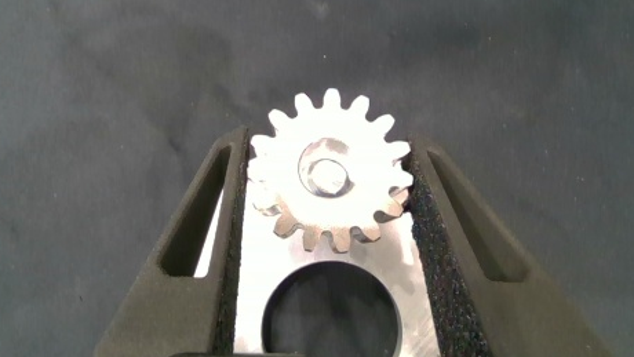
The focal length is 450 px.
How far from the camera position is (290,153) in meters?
0.11

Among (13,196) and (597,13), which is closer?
(13,196)

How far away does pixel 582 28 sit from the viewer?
18.7 centimetres

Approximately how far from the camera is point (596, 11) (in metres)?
0.19

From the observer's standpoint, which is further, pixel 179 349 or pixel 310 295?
pixel 310 295

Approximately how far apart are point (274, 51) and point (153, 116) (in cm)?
5.5

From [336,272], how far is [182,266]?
0.10m

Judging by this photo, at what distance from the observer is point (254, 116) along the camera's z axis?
0.17 metres

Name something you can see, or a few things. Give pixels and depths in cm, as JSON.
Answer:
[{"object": "white disc", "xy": [254, 297], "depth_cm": 16.6}, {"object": "silvery gear", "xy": [330, 179], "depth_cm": 11.7}]

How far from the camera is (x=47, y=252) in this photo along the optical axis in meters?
0.17

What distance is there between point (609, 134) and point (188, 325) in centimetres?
18.3

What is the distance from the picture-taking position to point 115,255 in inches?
6.59

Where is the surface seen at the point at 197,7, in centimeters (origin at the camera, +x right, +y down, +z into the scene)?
(-4.9, -7.0, 17.8)

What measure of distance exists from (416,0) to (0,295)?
0.20 metres

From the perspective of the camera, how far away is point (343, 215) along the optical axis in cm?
10.9

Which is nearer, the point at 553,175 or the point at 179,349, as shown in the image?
the point at 179,349

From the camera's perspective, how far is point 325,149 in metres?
0.11

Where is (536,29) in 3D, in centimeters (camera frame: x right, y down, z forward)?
(9.0, -6.1, 18.6)
